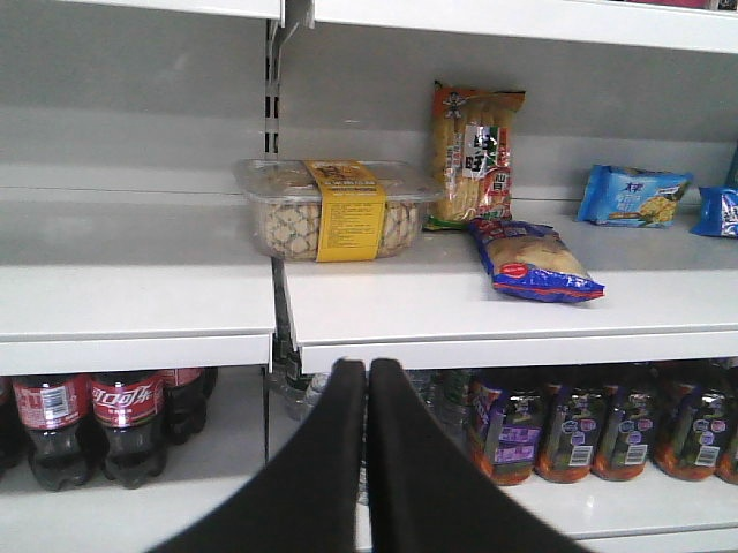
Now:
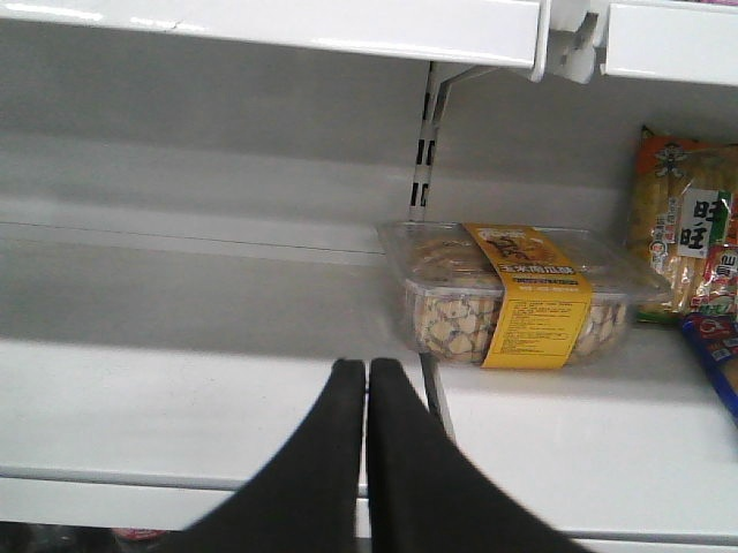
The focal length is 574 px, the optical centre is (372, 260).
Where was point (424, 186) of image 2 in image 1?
[275, 135]
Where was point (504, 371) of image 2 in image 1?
[334, 264]
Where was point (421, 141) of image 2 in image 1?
[267, 97]
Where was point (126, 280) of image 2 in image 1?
[18, 223]
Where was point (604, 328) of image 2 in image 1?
[403, 226]
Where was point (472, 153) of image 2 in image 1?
[309, 107]
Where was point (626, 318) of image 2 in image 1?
[418, 218]
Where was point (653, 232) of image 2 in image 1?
[445, 160]
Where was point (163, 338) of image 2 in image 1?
[56, 259]
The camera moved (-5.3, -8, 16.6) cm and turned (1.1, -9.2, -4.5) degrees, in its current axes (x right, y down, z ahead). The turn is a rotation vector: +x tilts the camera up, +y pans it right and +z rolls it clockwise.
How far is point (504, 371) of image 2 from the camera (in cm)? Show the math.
Same point in image 1: (334, 264)
Lens distortion: small
Without the rotation = (334, 264) rotated by (-1.1, 9.2, 4.5) degrees = (426, 276)
Disparity in y = 276 - 371 = -95 px
Pixels from centre = 276 - 260 = 16 px
Depth = (focal length * move down - pixels from centre * move ahead) / disparity = (574 * (-8) - 16 * 16.6) / (-95) = (-4592 - 265.6) / (-95) = -4857.6 / (-95) = 51.1 cm
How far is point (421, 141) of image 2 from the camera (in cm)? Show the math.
Same point in image 1: (267, 97)
Lens distortion: small
Without the rotation = (267, 97) rotated by (-1.1, 9.2, 4.5) degrees = (373, 107)
Disparity in x = 373 - 421 = -48 px
Pixels from centre = 373 - 372 = 1 px
Depth = (focal length * move right - pixels from centre * move ahead) / disparity = (574 * (-5.3) - 1 * 16.6) / (-48) = (-3042.2 - 16.6) / (-48) = -3058.8 / (-48) = 63.7 cm
